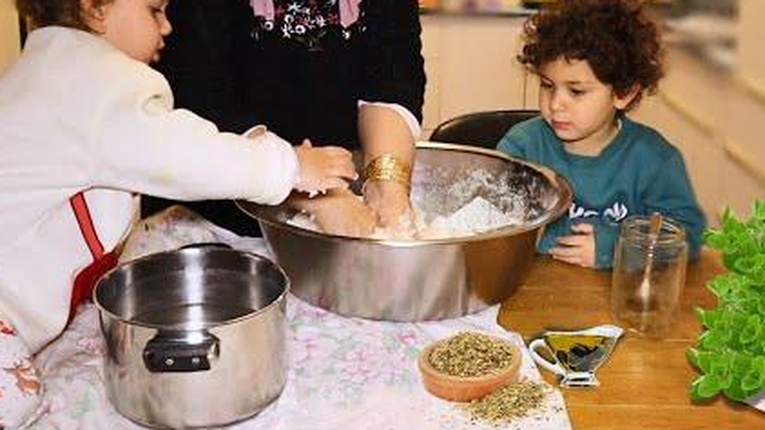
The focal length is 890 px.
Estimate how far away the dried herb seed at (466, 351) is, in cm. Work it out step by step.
Edge pixels: (425, 353), (517, 353)
Actual size ≈ 7.9 cm
Apparent size = 517 - 425 = 92 px
Distance = focal length · actual size / apparent size = 890 · 7.9 / 92 = 76.4 cm
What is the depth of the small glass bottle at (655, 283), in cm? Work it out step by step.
Edge pixels: (658, 215), (638, 333)
Actual size ≈ 11.4 cm
Apparent size = √((658 - 638)² + (333 - 215)²) = 120 px
Distance = focal length · actual size / apparent size = 890 · 11.4 / 120 = 84.5 cm
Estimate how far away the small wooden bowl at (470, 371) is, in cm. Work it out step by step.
Edge pixels: (418, 362), (523, 362)
Actual size ≈ 8.6 cm
Apparent size = 523 - 418 = 105 px
Distance = focal length · actual size / apparent size = 890 · 8.6 / 105 = 72.9 cm
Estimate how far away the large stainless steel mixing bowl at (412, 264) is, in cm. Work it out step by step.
Edge pixels: (288, 283), (568, 191)
Actual size ≈ 27.6 cm
Apparent size = √((568 - 288)² + (283 - 191)²) = 295 px
Distance = focal length · actual size / apparent size = 890 · 27.6 / 295 = 83.3 cm
